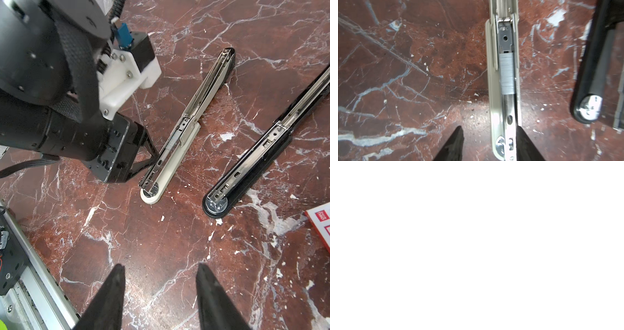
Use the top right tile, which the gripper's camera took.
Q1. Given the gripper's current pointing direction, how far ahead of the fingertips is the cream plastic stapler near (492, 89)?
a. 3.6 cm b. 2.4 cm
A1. a

